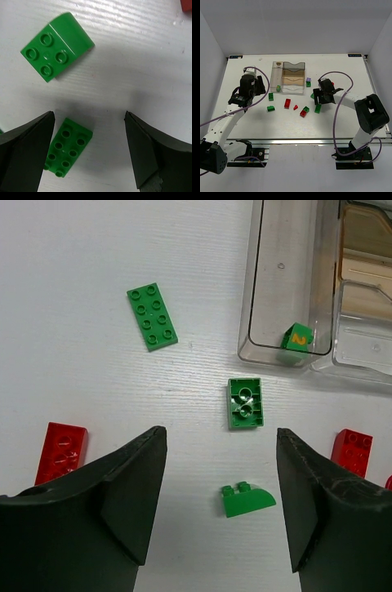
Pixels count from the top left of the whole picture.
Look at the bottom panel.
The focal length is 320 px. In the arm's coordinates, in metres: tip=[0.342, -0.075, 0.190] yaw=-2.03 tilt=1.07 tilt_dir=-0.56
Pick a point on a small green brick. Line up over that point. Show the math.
Small green brick: at (246, 402)
Where the gripper would land: (195, 445)
Offset right in the image: about 0.049 m
Offset up in the image: about 0.042 m
Image right, in the arm's axes = (cos(yaw), sin(yaw)) = (cos(-2.03), sin(-2.03)) = (-0.443, -0.896)
Image up, in the arm's axes = (-sin(yaw), cos(yaw)) = (0.896, -0.443)
Move = offset right * image right + offset up * image up = 0.049 * (-0.443, -0.896) + 0.042 * (0.896, -0.443) = (0.016, -0.063) m
Target = tip + move = (0.342, -0.075) + (0.016, -0.063) = (0.358, -0.138) m
Length of the move = sqrt(0.016^2 + (-0.063)^2) = 0.065 m
Already lined up (within 0.02 m)? 0.065 >= 0.02, so no
